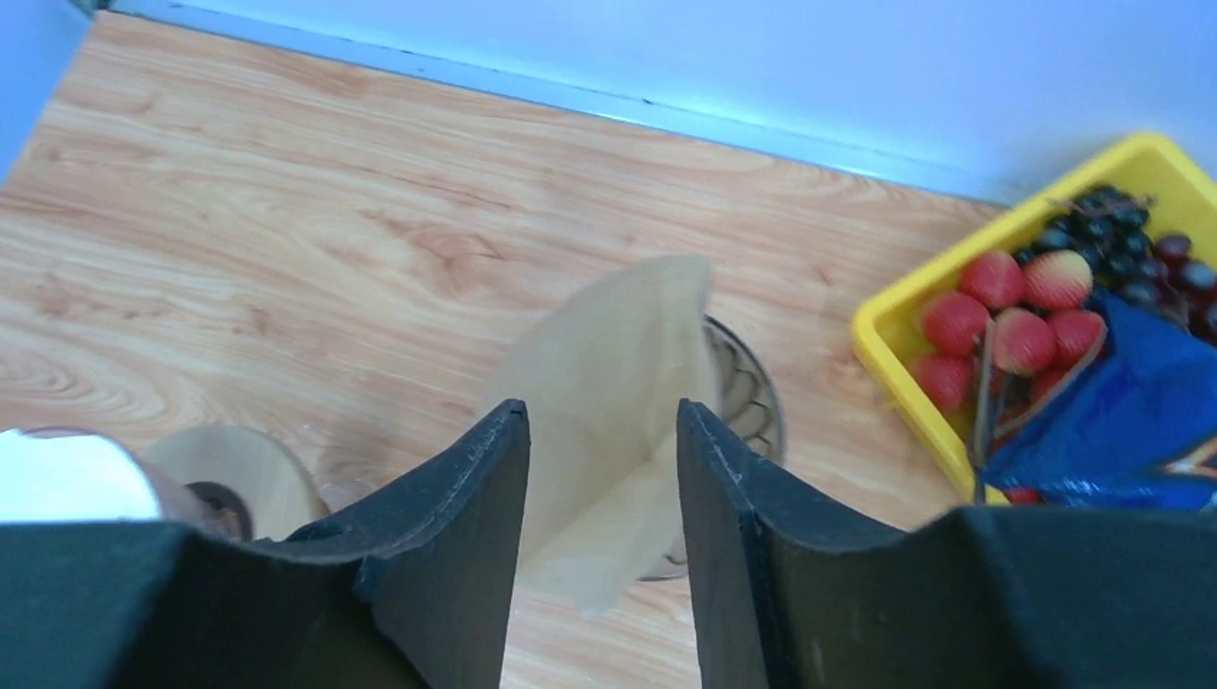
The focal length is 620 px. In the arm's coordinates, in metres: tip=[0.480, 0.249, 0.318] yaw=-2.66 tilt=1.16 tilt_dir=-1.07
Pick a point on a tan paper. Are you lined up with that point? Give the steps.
Tan paper: at (602, 369)
Going straight down, the gripper lands at: (600, 449)
Error right in the picture ≈ 0.001 m
Error up in the picture ≈ 0.026 m
Picture right, in the arm's axes = (cos(yaw), sin(yaw)) = (cos(-2.66), sin(-2.66)) = (-0.886, -0.463)
Picture up, in the arm's axes = (-sin(yaw), cos(yaw)) = (0.463, -0.886)
Move = error right × picture right + error up × picture up = 0.001 × (-0.886, -0.463) + 0.026 × (0.463, -0.886) = (0.011, -0.023) m
Target = tip + move = (0.480, 0.249) + (0.011, -0.023) = (0.491, 0.226) m
Distance to move = √(0.011² + (-0.023)²) = 0.025 m
Lined up (within 0.02 m)? 0.025 ≥ 0.02, so no
